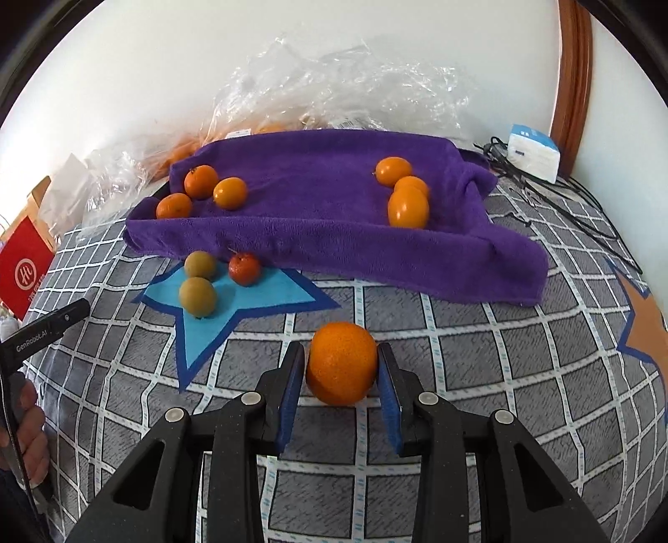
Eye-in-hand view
In this picture, how far from the camera is the surface at (502, 168)?
0.287 meters.
Determine whether the surface at (555, 288) is located at a distance greater than 0.07 meters from the camera. Yes or no?
Yes.
Distance from camera to the surface at (375, 209): does it exceed 0.5 meters? Yes or no?
No.
How far from the camera would you say the surface at (461, 187) is?
0.194 meters.
Along the viewing direction, how far away is the surface at (375, 120)?
0.302 meters.
Distance of the surface at (433, 338) from camera < 0.3 meters? Yes or no?
Yes.
So how far away from us is the surface at (158, 386) in this picture?
0.122 meters.
